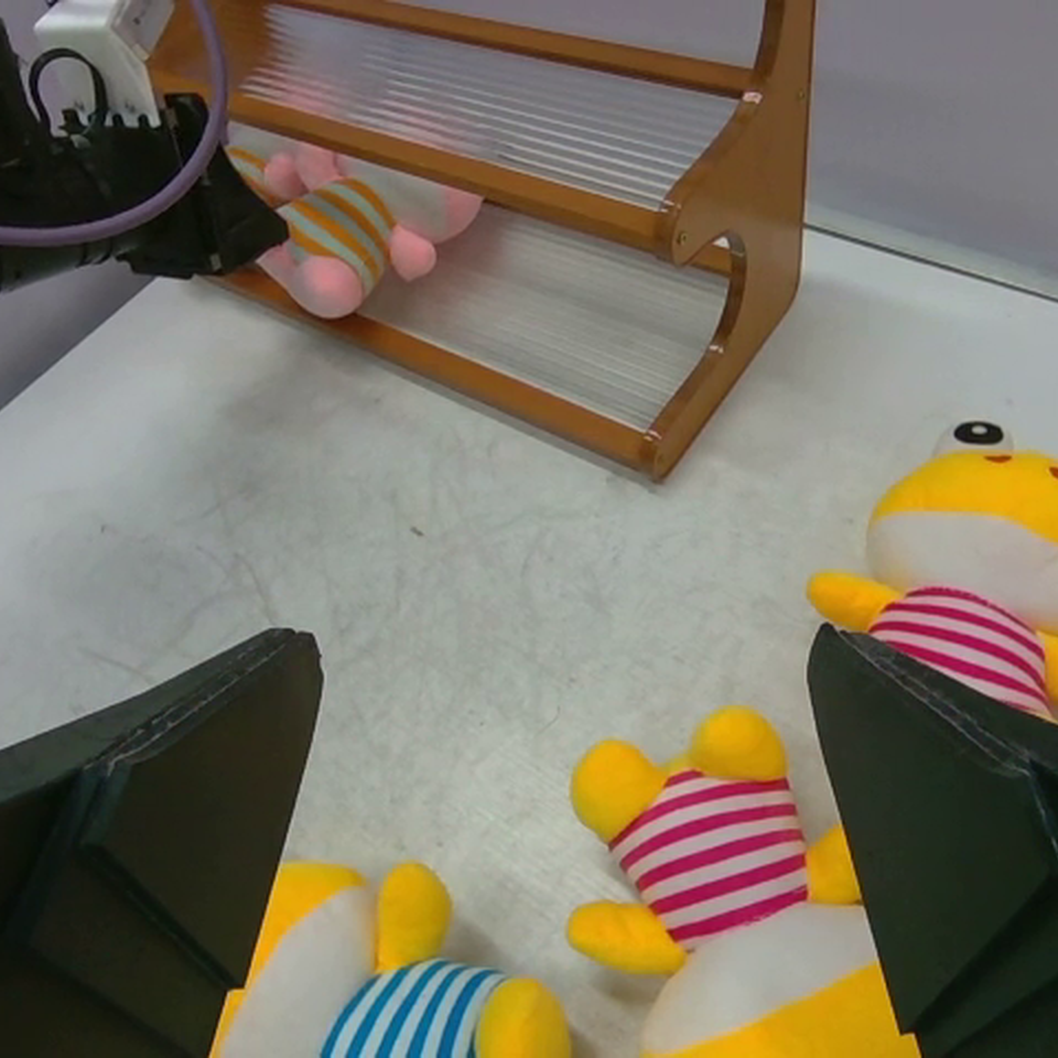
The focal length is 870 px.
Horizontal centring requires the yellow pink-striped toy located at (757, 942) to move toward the left.
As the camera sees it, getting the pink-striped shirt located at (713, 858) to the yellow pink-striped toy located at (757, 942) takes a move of 1.2 cm to the right, 2.1 cm down and 2.7 cm back.
